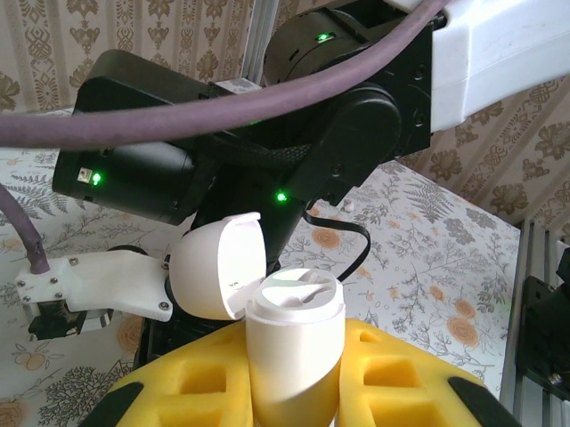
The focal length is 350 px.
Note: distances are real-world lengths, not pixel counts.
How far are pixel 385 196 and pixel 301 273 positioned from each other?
21.89 inches

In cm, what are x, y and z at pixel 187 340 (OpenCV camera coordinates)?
(-5.7, 7.2, 19.6)

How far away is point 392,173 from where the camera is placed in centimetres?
68.6

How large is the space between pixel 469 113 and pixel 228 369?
0.16 metres

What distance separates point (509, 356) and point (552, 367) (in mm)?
45

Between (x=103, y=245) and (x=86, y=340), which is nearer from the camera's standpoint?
(x=86, y=340)

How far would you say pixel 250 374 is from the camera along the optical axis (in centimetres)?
6.8

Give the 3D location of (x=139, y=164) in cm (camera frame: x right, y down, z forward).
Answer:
(-6.4, -2.1, 14.8)

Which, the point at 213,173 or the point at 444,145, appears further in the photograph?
the point at 444,145

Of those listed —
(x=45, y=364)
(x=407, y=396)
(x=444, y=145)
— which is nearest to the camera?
(x=407, y=396)

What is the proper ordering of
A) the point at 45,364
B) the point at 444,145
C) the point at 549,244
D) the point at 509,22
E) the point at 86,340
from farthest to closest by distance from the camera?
the point at 444,145 > the point at 549,244 > the point at 86,340 > the point at 45,364 > the point at 509,22

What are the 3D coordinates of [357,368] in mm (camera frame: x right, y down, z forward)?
(13, 30, 67)

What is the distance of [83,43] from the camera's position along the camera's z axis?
0.55 meters

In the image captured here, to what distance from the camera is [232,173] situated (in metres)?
0.17

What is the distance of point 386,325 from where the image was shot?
39.1 cm

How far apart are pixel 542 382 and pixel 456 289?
13.4 centimetres

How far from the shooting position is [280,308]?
0.07 metres

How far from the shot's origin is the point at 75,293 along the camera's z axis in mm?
185

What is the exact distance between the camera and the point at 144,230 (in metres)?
0.40

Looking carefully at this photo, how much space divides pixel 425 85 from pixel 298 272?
4.19 inches

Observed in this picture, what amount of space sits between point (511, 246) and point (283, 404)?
662mm

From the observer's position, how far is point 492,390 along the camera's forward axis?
14.31 inches

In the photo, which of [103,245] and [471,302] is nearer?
[103,245]
